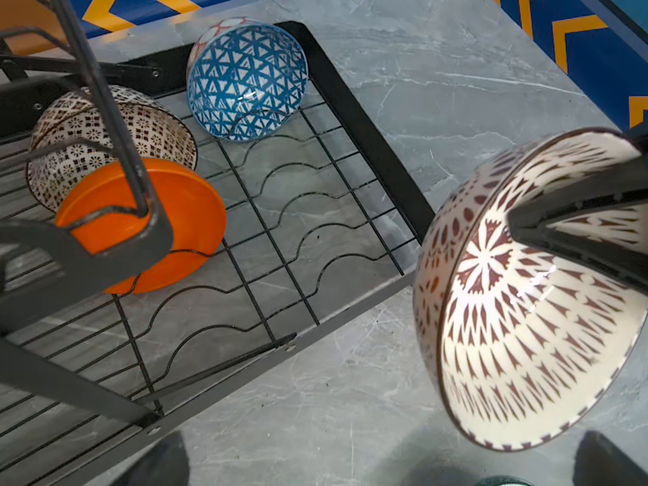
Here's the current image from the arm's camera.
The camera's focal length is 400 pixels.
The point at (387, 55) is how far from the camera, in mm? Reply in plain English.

Along the camera's viewing axis, the point at (387, 55) is 516 millimeters out.

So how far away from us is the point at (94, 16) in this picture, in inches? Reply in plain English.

The point at (94, 16) sits 19 inches from the camera.

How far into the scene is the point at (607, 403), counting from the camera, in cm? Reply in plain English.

Relative to the camera, the point at (607, 403) sits at a depth of 36 centimeters.

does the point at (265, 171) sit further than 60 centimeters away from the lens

No.

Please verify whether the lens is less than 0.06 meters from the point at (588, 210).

No.

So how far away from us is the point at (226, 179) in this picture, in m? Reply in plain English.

Looking through the camera, the point at (226, 179) is about 0.42 meters away.

